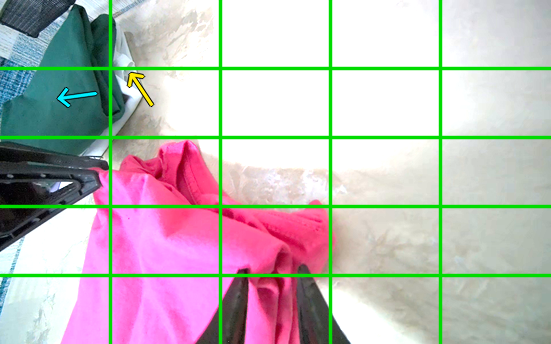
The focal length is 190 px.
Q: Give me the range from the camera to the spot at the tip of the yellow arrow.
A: 30.2 centimeters
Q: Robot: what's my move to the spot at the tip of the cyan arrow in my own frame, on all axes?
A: left: 30.6 centimeters; up: 4.9 centimeters; forward: 23.5 centimeters
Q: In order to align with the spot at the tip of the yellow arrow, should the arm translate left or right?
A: left
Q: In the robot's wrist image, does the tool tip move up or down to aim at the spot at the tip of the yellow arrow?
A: up
